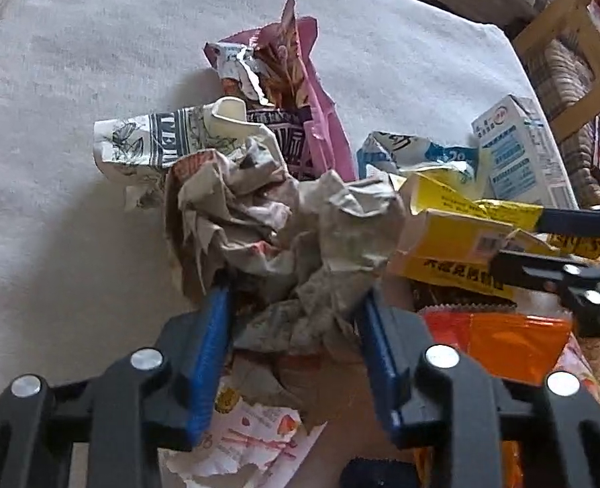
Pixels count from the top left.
Question: The pink foil bag seen at (293, 91) or the printed paper cup seen at (166, 145), farther from camera? Return JSON.
Answer: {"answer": "pink foil bag"}

Question: does the camera sit more than 7 centimeters from the orange wrapper seen at (494, 346)
Return JSON.
Answer: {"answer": true}

Question: is the point at (124, 288) closer than 12 centimeters to the camera
Return JSON.
Answer: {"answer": false}

Question: please estimate depth for the table seen at (112, 24)
[cm] Return JSON.
Answer: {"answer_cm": 23.2}

